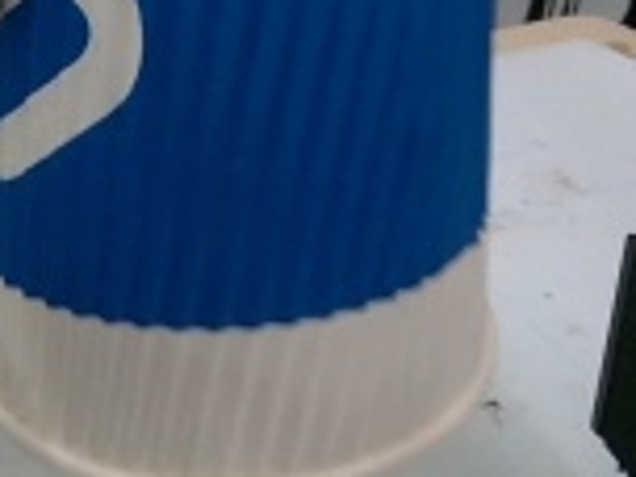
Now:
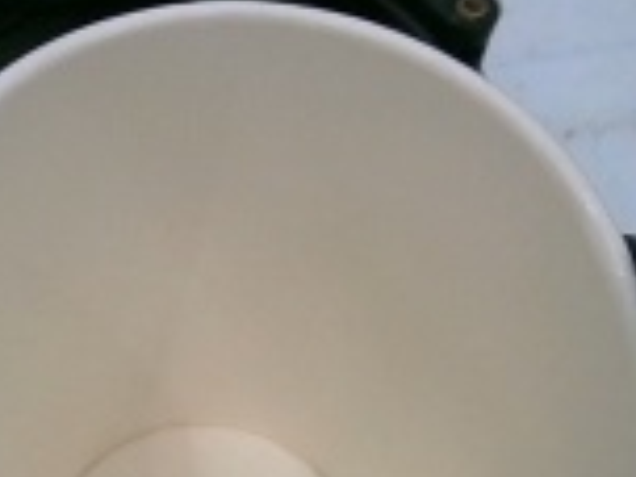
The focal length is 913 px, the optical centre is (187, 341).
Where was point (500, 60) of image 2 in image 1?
hidden
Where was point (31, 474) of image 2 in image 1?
out of view
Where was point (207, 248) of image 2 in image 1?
hidden
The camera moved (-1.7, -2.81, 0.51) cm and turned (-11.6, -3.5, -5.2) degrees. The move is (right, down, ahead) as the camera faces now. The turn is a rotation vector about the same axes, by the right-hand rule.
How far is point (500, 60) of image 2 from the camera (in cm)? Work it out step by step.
Match in image 1: hidden, so can't triangulate
Estimated depth ~ 42.9 cm
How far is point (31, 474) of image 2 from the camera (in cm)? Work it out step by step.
Match in image 1: out of view, so can't triangulate
Estimated depth ~ 10.9 cm
